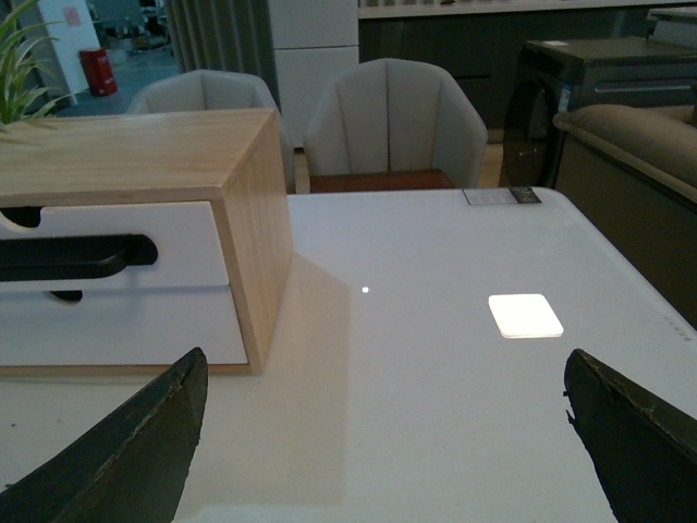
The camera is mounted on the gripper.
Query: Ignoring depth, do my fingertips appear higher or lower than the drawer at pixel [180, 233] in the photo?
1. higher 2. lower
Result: 2
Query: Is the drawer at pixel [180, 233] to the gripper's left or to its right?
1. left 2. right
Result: 1
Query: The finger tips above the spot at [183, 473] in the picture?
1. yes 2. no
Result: 1
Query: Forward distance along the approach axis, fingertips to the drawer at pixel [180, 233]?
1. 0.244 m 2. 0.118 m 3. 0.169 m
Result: 1
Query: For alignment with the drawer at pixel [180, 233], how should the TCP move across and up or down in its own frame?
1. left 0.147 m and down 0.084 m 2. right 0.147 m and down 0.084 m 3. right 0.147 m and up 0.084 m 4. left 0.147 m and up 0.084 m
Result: 1
